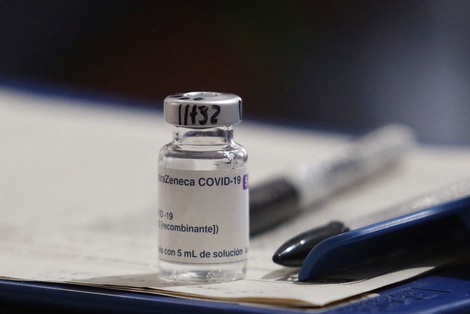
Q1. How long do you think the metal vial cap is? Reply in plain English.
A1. It's 0.7 inches long.

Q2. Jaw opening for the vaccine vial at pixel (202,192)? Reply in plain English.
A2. Somewhere near 0.9 inches.

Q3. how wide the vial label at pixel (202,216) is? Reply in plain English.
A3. roughly 0.9 inches

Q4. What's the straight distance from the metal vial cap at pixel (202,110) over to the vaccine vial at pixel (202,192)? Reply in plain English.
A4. Roughly 0.8 inches in a straight line.

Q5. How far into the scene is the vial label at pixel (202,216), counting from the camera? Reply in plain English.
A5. About 11.4 inches.

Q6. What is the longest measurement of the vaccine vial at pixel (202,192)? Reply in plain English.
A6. That's around 1.8 inches.

